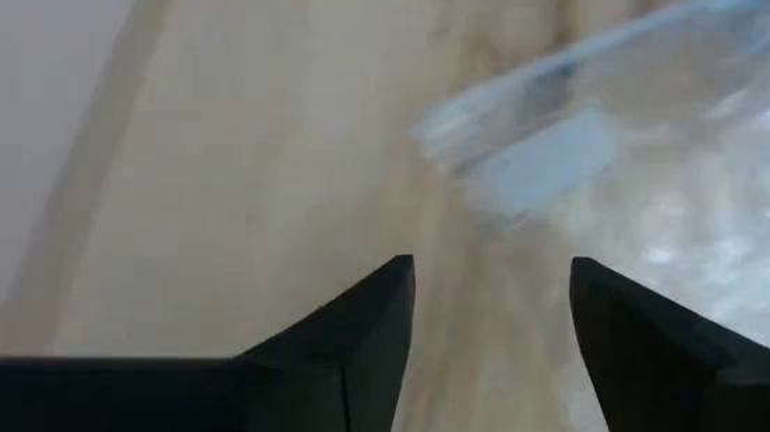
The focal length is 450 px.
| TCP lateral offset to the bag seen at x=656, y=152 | right by 64 mm |
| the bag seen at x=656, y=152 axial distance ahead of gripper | 62 mm |
